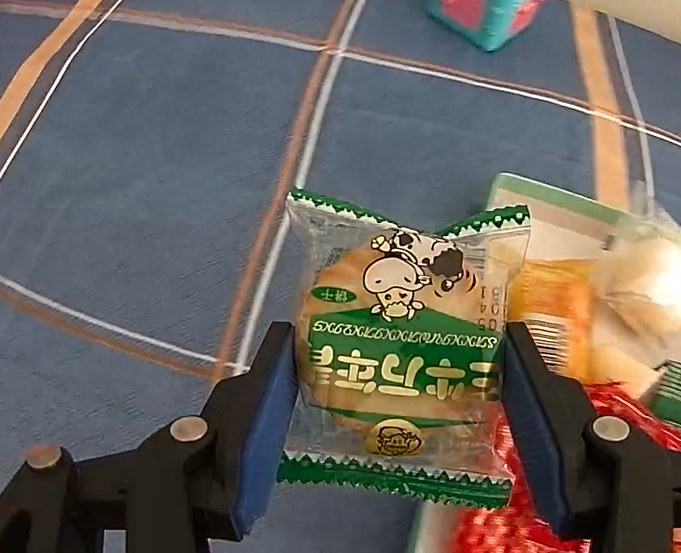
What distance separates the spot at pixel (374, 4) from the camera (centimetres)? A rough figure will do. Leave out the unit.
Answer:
36
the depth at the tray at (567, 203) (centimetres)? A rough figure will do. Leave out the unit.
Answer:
27
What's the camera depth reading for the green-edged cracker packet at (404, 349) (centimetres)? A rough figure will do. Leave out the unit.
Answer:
11
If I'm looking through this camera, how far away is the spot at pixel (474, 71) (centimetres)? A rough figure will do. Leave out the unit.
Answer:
34
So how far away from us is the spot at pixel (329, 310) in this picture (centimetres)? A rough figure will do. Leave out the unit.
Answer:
12
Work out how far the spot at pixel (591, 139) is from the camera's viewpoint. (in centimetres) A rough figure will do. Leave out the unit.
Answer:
32
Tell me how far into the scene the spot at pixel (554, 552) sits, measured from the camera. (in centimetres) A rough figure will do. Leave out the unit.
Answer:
20
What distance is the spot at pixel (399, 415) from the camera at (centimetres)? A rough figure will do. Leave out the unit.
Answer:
11
